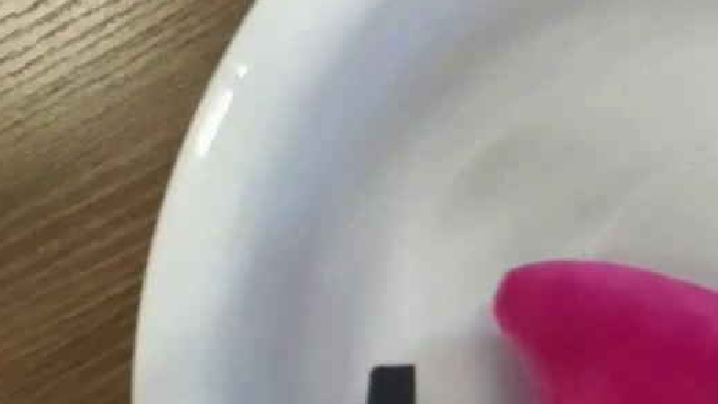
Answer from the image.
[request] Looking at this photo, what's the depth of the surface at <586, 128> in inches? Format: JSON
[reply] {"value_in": 7.2}
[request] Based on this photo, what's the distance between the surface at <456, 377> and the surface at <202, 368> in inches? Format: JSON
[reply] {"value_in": 2.5}
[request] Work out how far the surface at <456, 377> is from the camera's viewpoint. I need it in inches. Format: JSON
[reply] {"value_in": 7.6}
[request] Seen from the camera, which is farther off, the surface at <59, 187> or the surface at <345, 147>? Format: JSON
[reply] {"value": "surface at <59, 187>"}
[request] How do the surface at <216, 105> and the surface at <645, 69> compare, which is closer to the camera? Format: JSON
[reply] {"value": "surface at <216, 105>"}
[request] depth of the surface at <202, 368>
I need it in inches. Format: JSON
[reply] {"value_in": 5.7}
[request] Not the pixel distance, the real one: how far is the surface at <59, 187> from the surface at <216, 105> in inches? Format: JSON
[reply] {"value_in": 3.4}
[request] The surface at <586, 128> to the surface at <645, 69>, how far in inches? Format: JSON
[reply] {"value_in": 0.6}
